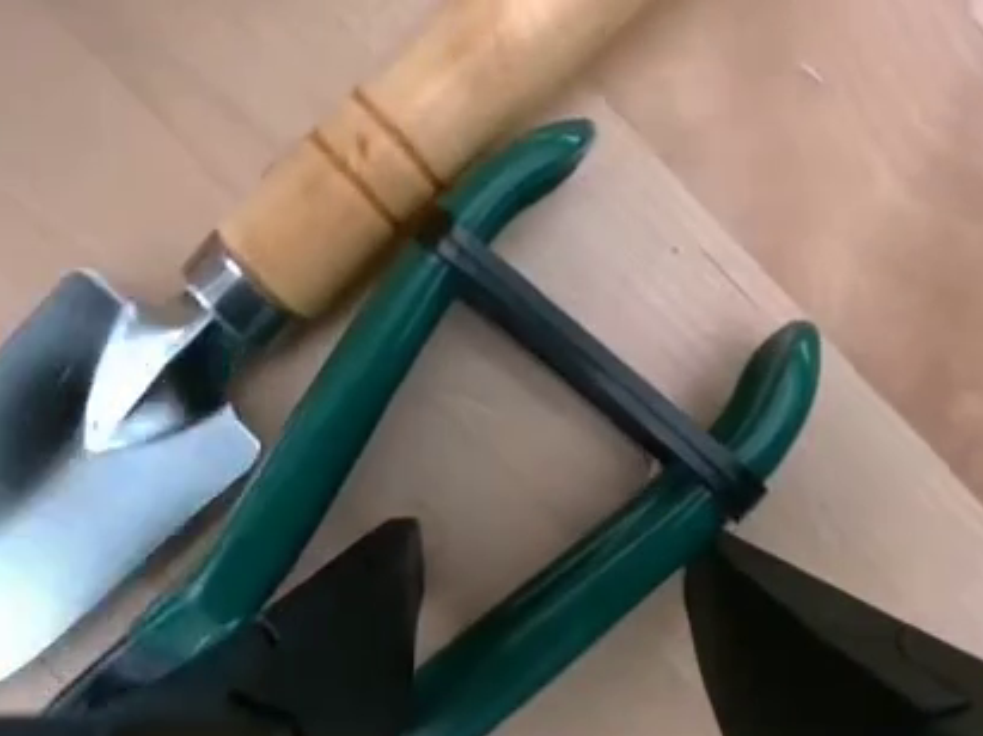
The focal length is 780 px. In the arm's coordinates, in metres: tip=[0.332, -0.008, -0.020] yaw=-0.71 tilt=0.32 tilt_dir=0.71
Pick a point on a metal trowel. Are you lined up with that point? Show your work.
Metal trowel: at (13, 538)
Spot straight below the gripper: (562, 560)
Gap right in the picture ≈ -0.070 m
Gap up in the picture ≈ 0.006 m
Picture right, in the arm's axes = (cos(yaw), sin(yaw)) = (cos(-0.71), sin(-0.71)) = (0.758, -0.652)
Picture up, in the arm's axes = (-sin(yaw), cos(yaw)) = (0.652, 0.758)
Move = gap right * picture right + gap up * picture up = -0.070 * (0.758, -0.652) + 0.006 * (0.652, 0.758) = (-0.049, 0.050) m
Target = tip + move = (0.332, -0.008) + (-0.049, 0.050) = (0.283, 0.042) m
Distance to move = sqrt((-0.049)^2 + 0.050^2) = 0.070 m
Lined up (within 0.02 m)? 0.070 >= 0.02, so no
